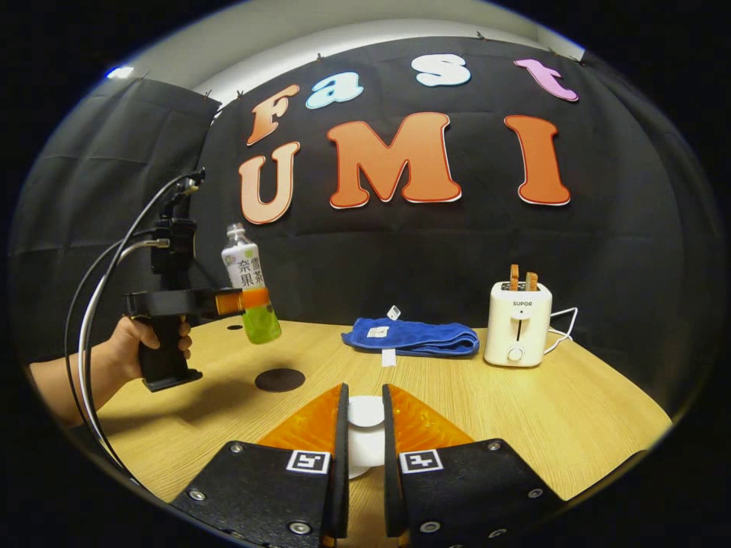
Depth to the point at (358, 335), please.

about 577 millimetres

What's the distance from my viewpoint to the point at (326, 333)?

about 656 millimetres

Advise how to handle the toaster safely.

Avoid touching the hot slots

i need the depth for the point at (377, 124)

about 591 millimetres

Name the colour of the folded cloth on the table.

Blue

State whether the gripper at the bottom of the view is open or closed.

Slightly open

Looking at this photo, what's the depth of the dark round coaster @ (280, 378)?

about 382 millimetres

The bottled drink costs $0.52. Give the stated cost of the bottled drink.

$0.52

